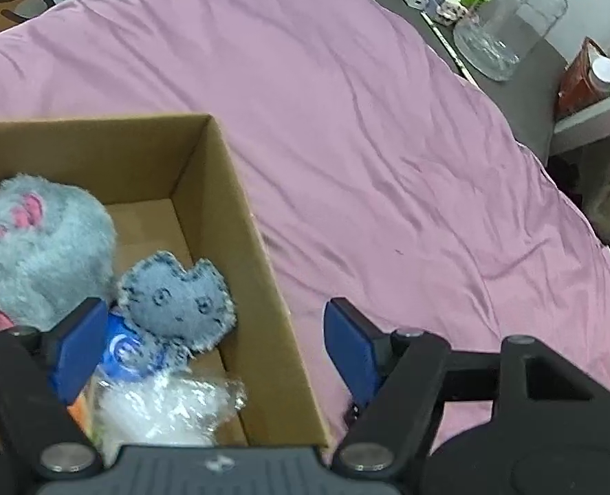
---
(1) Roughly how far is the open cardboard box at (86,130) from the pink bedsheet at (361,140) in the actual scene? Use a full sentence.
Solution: The open cardboard box at (86,130) and the pink bedsheet at (361,140) sit about 270 mm from each other.
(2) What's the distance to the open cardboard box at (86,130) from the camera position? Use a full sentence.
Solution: In this image, the depth of the open cardboard box at (86,130) is roughly 249 mm.
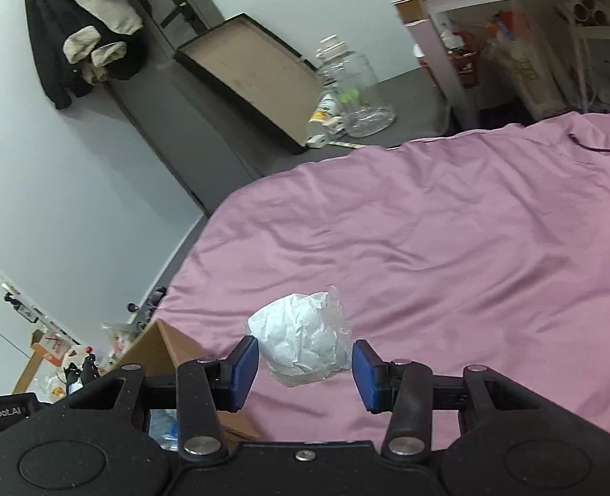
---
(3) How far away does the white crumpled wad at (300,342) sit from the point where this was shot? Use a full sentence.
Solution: The white crumpled wad at (300,342) appears at a camera distance of 132 mm.
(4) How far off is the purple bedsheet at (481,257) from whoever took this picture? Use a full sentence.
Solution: The camera is separated from the purple bedsheet at (481,257) by 324 mm.
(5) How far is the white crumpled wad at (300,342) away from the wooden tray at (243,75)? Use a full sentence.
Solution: A string stretched from the white crumpled wad at (300,342) to the wooden tray at (243,75) would measure 854 mm.
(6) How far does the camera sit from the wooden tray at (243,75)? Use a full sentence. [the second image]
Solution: Judging by eye, the wooden tray at (243,75) is 815 mm from the camera.
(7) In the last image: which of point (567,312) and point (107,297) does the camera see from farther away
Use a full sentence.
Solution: Between point (567,312) and point (107,297), the more distant from the lens is point (107,297).
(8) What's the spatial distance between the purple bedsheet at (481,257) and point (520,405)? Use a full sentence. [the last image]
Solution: Going straight from the purple bedsheet at (481,257) to point (520,405) covers 289 mm.
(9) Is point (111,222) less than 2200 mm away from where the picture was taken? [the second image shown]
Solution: Yes.
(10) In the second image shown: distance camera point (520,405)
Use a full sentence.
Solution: Point (520,405) appears at a camera distance of 67 mm.
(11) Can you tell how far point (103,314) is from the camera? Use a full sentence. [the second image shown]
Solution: The estimated depth of point (103,314) from the camera is 1327 mm.
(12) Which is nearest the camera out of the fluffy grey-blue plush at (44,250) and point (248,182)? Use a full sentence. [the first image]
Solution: Between point (248,182) and the fluffy grey-blue plush at (44,250), the nearer to the camera turns out to be the fluffy grey-blue plush at (44,250).
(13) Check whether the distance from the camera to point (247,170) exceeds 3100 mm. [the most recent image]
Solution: No.
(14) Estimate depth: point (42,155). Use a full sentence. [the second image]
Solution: The depth at point (42,155) is 1115 mm.
